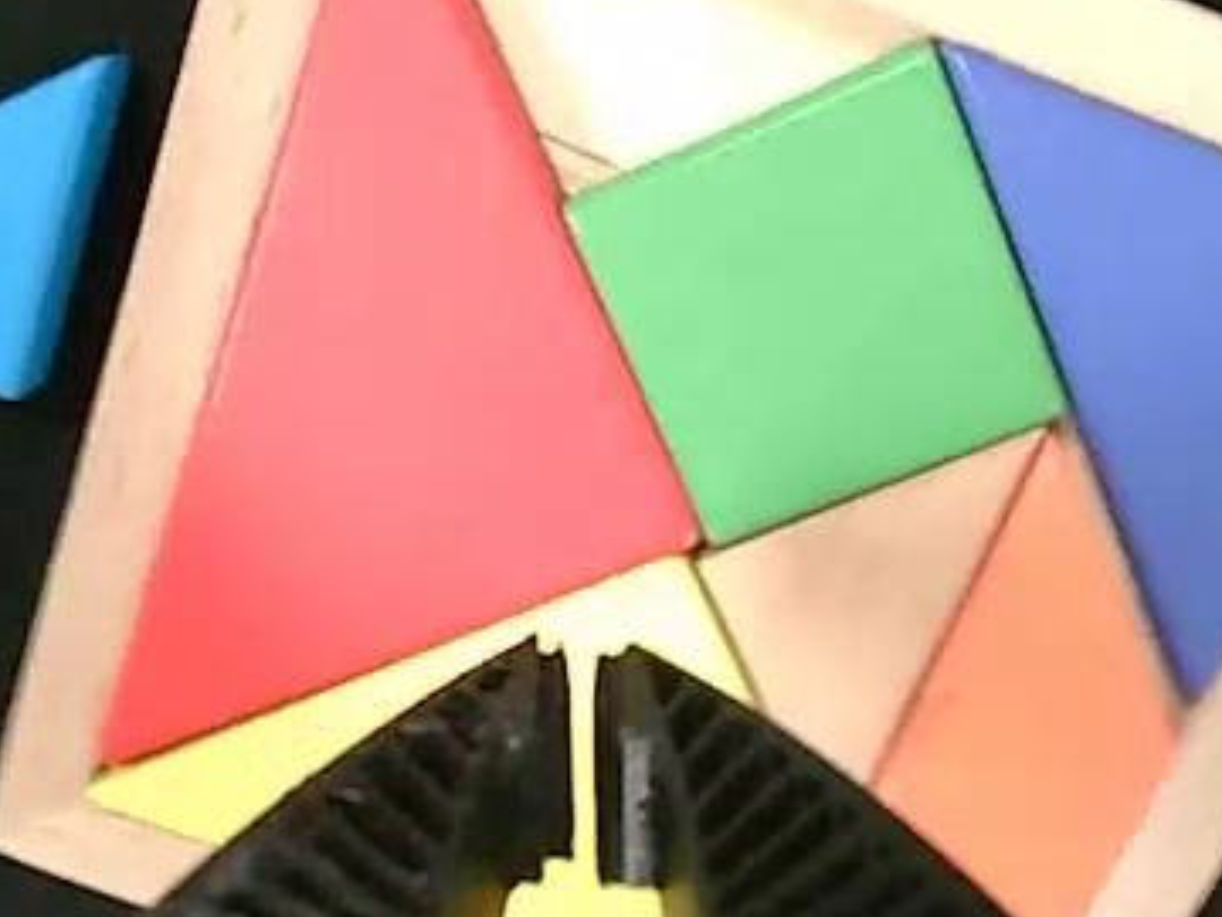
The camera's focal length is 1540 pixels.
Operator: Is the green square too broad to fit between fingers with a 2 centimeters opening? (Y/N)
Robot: Y.
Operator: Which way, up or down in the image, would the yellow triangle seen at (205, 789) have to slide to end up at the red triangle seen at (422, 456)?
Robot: Up.
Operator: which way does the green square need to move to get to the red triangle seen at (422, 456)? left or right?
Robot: Left.
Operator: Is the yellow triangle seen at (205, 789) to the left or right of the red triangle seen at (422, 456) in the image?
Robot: Left.
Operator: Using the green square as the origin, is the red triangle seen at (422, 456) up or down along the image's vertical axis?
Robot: Down.
